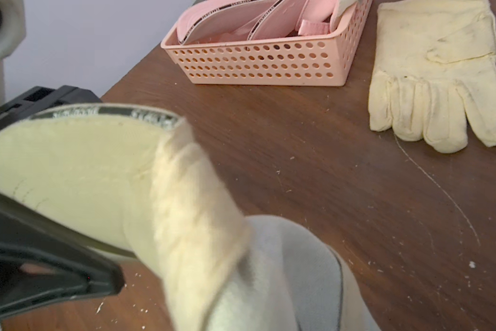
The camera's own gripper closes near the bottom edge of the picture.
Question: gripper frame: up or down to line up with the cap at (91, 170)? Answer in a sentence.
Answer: In the gripper's frame, pointing straight at the cap at (91, 170) requires the gripper to move up.

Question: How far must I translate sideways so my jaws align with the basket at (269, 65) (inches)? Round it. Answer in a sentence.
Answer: The off-center distance of the basket at (269, 65) from the gripper centerline is 1 inch right.

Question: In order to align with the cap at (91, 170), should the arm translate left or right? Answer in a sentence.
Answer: Relative to the gripper, the cap at (91, 170) is on the left.

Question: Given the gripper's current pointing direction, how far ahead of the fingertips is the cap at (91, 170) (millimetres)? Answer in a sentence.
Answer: Only counting the approach direction, the cap at (91, 170) is forward of the fingertip plane by 24 millimetres.

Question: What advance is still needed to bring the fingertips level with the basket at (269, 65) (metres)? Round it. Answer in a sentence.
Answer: Along where the gripper points, the separation between its tips and the basket at (269, 65) is 0.37 metres.

